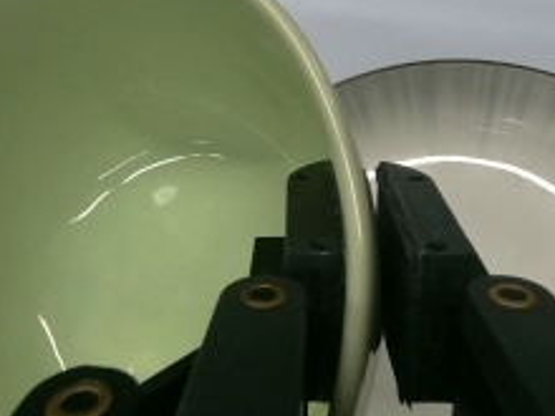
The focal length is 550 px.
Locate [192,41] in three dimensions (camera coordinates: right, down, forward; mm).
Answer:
(-15, -31, 101)

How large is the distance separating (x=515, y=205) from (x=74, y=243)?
0.455 feet

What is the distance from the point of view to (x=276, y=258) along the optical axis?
0.080 metres

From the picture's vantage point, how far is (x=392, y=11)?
0.767 ft

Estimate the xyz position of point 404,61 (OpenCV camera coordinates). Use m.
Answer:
(0.053, -0.061, 0.223)

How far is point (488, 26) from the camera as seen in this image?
218mm

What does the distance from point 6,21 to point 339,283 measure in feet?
0.266

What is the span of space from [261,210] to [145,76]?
0.129ft

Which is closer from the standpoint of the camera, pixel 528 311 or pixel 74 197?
pixel 528 311

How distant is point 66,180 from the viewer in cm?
13.1

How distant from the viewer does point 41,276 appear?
0.445 feet

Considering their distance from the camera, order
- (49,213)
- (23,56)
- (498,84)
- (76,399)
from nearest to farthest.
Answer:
(76,399), (23,56), (49,213), (498,84)

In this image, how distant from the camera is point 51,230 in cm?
13.4

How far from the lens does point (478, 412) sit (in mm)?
66

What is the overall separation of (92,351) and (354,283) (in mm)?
92

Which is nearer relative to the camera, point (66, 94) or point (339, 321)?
point (339, 321)

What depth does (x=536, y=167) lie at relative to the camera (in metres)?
0.180

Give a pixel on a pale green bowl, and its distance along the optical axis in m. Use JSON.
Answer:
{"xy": [79, 213], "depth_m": 0.136}
